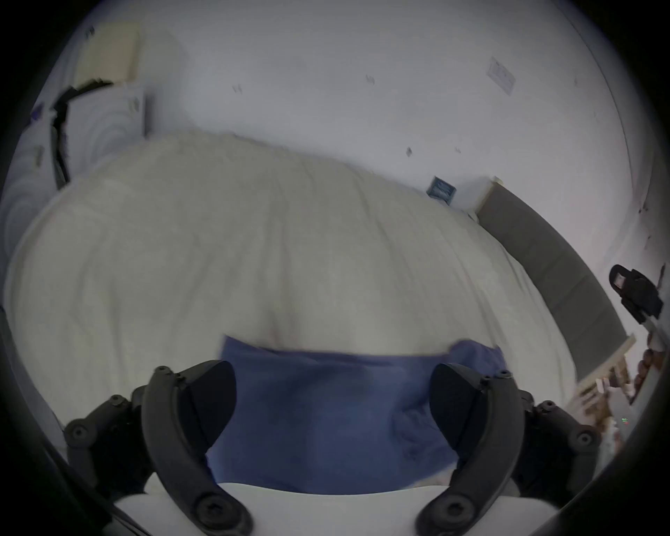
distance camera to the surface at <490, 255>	66 centimetres
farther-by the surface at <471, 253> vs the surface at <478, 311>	21 centimetres
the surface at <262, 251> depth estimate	30 centimetres
